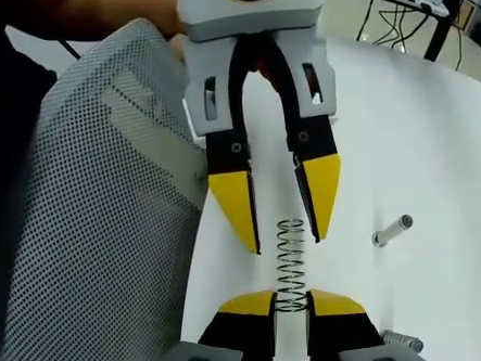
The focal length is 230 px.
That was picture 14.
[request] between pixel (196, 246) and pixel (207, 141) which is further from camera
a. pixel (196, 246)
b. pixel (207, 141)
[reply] a.
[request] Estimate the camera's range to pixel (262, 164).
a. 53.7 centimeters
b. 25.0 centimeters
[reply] b.
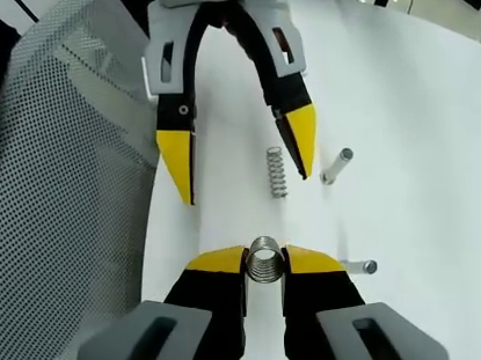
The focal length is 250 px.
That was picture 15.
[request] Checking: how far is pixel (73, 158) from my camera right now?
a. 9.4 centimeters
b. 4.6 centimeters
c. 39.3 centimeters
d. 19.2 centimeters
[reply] d.
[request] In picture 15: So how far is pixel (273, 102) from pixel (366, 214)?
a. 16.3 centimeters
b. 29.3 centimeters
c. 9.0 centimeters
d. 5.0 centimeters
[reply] a.
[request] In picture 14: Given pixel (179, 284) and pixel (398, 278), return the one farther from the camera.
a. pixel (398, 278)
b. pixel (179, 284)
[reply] b.
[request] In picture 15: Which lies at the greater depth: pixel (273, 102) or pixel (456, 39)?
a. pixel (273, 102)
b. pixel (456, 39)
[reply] b.
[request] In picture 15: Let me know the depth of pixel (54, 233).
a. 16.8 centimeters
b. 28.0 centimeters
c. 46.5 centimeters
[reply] a.
